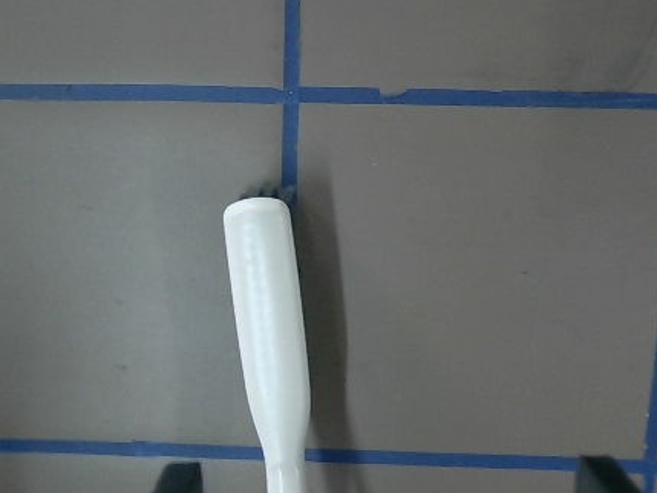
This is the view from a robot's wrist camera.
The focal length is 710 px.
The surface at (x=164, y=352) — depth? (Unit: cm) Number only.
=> 47.0
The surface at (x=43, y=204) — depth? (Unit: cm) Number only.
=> 45.5
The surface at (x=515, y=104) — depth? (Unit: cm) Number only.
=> 43.1
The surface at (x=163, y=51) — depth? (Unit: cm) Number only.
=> 43.3
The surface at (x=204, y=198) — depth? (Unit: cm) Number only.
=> 44.9
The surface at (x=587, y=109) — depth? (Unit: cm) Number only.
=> 42.9
